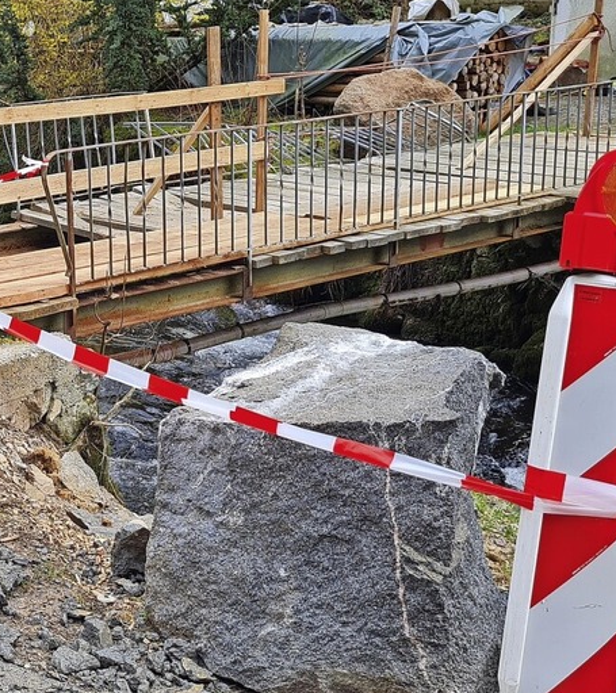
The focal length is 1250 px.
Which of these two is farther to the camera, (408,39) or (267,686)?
(408,39)

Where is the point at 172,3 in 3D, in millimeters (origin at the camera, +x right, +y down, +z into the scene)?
(-1606, -4072, 14649)

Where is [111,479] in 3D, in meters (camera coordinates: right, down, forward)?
(-1.34, 0.91, 8.53)

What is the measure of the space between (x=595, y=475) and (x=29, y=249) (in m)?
8.23

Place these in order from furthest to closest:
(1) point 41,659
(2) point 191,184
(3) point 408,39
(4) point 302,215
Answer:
(3) point 408,39 → (2) point 191,184 → (4) point 302,215 → (1) point 41,659

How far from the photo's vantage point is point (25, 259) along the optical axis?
9.02 meters

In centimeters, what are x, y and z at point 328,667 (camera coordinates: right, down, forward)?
(7, 104, 410)

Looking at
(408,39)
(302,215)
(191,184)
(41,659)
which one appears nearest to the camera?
(41,659)

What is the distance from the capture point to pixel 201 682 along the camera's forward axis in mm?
4108

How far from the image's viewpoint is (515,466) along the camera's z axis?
1205 centimetres

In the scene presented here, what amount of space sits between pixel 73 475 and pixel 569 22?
1397cm

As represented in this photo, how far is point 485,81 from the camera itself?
1809 centimetres

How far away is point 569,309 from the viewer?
2.79 metres

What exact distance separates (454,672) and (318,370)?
1.30 metres

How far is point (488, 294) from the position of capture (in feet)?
49.9

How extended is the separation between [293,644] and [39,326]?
4.21 metres

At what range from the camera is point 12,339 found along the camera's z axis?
7516mm

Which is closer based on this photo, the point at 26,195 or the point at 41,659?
the point at 41,659

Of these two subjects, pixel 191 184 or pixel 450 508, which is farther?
pixel 191 184

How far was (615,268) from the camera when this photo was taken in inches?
110

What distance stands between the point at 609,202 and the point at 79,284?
5866 millimetres

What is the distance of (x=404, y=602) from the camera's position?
4.05m

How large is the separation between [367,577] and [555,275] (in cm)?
1053
